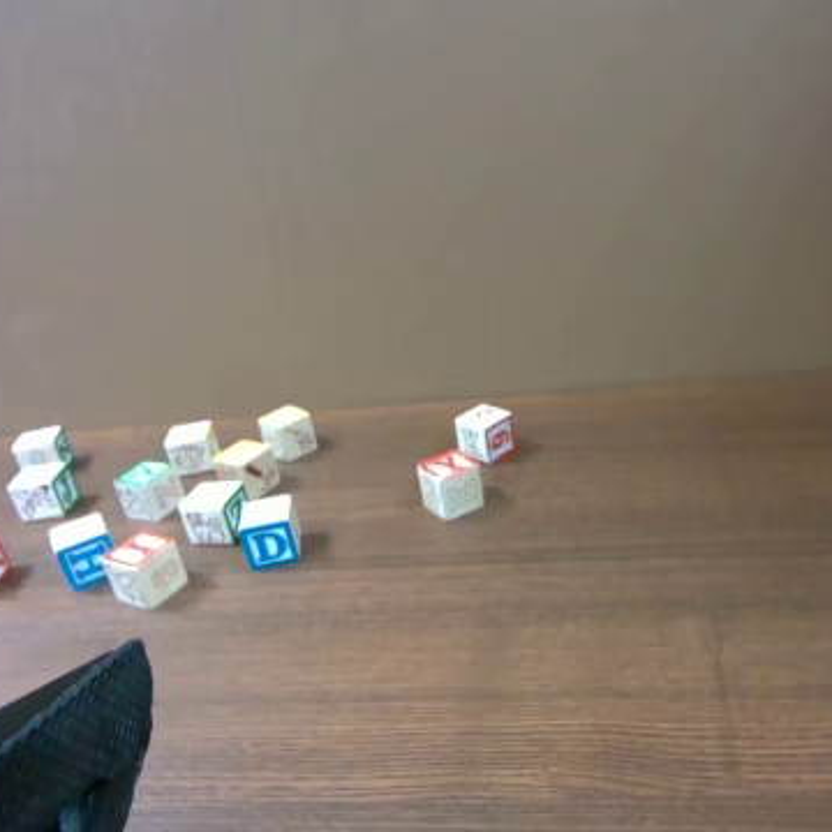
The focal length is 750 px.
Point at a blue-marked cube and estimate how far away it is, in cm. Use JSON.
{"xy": [271, 518], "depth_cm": 43.9}
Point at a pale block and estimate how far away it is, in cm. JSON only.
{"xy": [142, 562], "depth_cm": 41.5}
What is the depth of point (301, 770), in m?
0.311
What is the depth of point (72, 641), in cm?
40.3
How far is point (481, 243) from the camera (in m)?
0.585
